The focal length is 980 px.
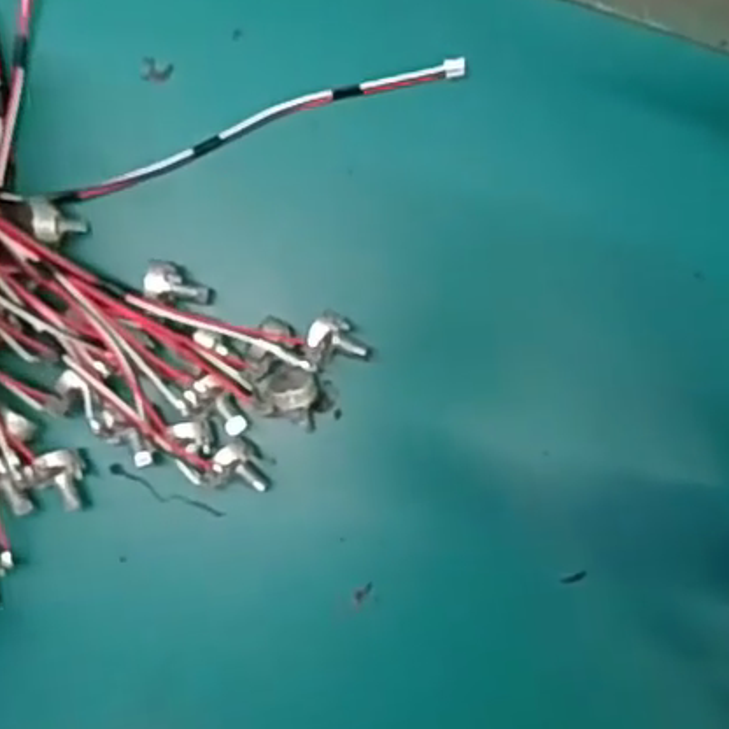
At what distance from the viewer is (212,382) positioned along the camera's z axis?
0.334 m

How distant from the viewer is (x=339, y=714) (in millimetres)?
370

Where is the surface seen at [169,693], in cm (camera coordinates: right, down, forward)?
(-7.0, 11.9, 35.2)

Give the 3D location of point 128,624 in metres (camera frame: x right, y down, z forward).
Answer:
(-0.083, 0.093, 0.351)

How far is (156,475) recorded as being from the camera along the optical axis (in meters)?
0.349

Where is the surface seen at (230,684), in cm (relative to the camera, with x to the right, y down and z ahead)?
(-5.0, 11.9, 36.1)

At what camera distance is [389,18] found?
1.171 feet

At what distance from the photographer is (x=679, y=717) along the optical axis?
36.4 centimetres

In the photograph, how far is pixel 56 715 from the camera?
34.2cm

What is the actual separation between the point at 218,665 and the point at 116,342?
0.125m

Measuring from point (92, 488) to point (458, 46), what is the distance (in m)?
0.200

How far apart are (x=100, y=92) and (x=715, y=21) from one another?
0.214m

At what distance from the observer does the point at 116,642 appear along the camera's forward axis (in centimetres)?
34.9

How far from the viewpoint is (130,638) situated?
35.0 cm

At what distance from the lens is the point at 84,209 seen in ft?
1.146
